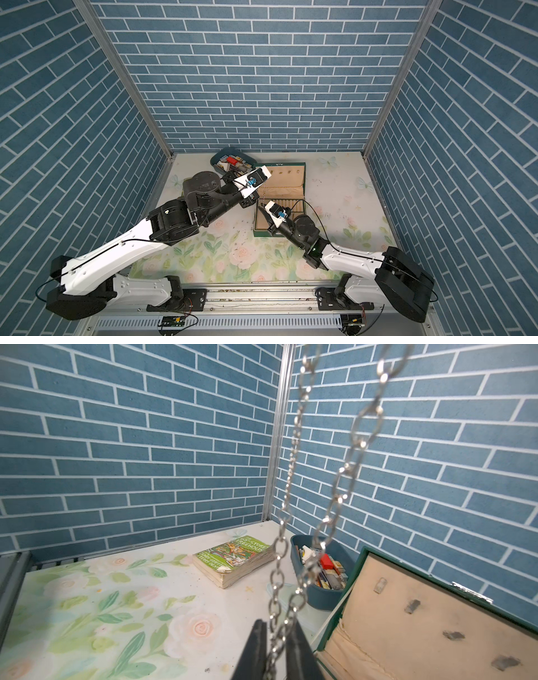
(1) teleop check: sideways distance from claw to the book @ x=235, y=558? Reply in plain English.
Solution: Roughly 9.8cm left.
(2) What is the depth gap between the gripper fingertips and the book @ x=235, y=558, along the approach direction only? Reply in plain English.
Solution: Approximately 34.0cm.
